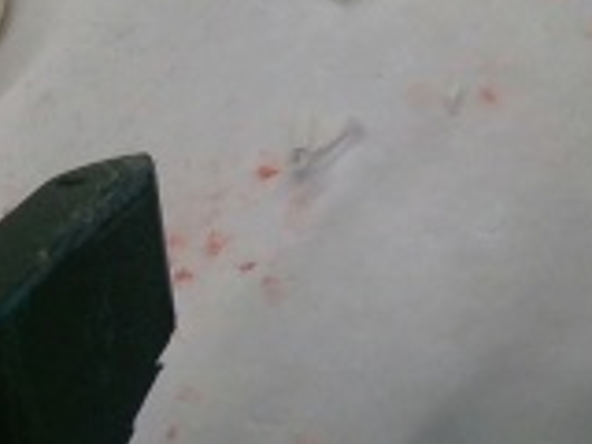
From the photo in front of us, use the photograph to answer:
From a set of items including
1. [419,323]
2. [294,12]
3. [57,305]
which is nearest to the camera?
[57,305]

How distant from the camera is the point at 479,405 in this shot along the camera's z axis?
4.77 inches

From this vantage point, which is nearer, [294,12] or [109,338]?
[109,338]

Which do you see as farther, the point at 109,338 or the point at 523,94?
the point at 523,94

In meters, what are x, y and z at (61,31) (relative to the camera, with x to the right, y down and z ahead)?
(-0.057, -0.047, 0.211)

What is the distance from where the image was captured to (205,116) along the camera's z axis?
0.177 m

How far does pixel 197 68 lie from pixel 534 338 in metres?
0.101

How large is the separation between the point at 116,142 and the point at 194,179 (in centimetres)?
2.4

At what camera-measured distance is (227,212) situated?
0.526 feet

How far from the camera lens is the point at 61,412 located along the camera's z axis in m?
0.081

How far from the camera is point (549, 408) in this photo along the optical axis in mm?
117

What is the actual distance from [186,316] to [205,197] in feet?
0.085

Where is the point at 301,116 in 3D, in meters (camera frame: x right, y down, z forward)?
(0.002, -0.021, 0.167)

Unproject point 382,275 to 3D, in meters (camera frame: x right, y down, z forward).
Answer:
(0.016, 0.009, 0.140)

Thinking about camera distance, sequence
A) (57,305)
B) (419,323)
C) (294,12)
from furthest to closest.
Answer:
(294,12) > (419,323) > (57,305)

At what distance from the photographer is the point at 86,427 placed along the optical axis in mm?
86

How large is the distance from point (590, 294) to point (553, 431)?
0.077 feet

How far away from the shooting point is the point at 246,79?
0.178 metres

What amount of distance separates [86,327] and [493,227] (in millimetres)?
75

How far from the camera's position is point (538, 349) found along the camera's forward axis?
0.401 ft

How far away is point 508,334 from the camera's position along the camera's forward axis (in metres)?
0.126

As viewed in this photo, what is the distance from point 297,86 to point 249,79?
0.040 feet

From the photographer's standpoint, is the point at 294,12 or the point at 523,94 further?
the point at 294,12
